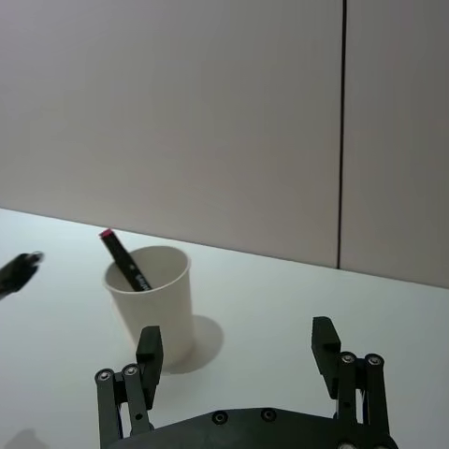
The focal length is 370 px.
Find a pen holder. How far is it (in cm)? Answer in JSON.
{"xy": [162, 306], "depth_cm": 34.9}
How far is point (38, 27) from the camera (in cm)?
57.5
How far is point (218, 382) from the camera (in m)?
0.392
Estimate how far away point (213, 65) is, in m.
0.477
